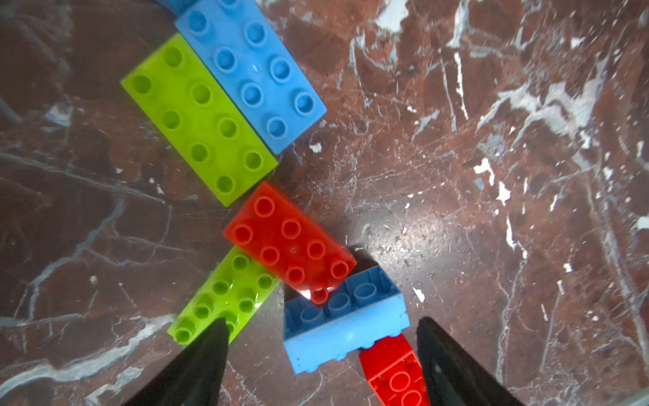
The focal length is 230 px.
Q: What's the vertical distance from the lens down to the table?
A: ~130 mm
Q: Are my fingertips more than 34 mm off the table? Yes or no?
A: yes
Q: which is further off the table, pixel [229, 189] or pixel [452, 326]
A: pixel [229, 189]
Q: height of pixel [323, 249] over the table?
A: ~24 mm
